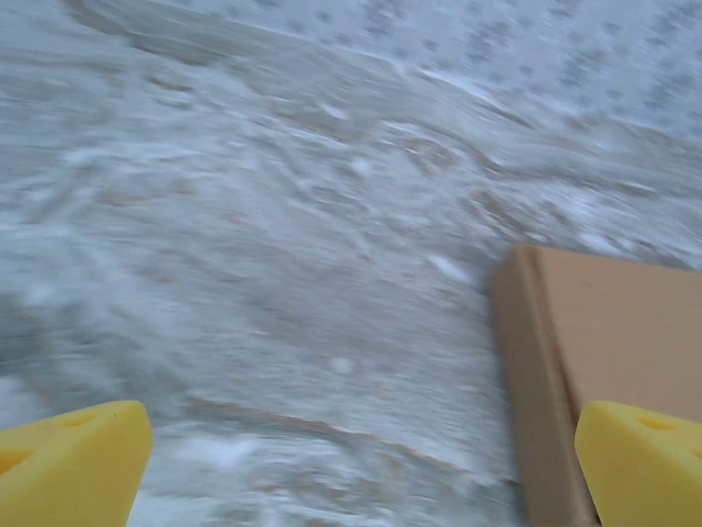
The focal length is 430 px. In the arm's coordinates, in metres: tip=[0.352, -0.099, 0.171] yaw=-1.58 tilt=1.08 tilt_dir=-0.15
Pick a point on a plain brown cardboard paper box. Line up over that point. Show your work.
Plain brown cardboard paper box: pixel (590, 326)
Where the gripper would land: (284, 505)
Gap right in the image ≈ 0.161 m
Gap up in the image ≈ 0.089 m
Image right, in the arm's axes = (cos(yaw), sin(yaw)) = (cos(-1.58), sin(-1.58)) = (-0.009, -1.000)
Image up, in the arm's axes = (-sin(yaw), cos(yaw)) = (1.000, -0.009)
Move = gap right · image right + gap up · image up = 0.161 · (-0.009, -1.000) + 0.089 · (1.000, -0.009) = (0.088, -0.162) m
Goal = tip + move = (0.352, -0.099) + (0.088, -0.162) = (0.440, -0.261) m
Distance to move = √(0.088² + (-0.162)²) = 0.184 m
Lined up to begin with (within 0.02 m)? 0.184 ≥ 0.02, so no
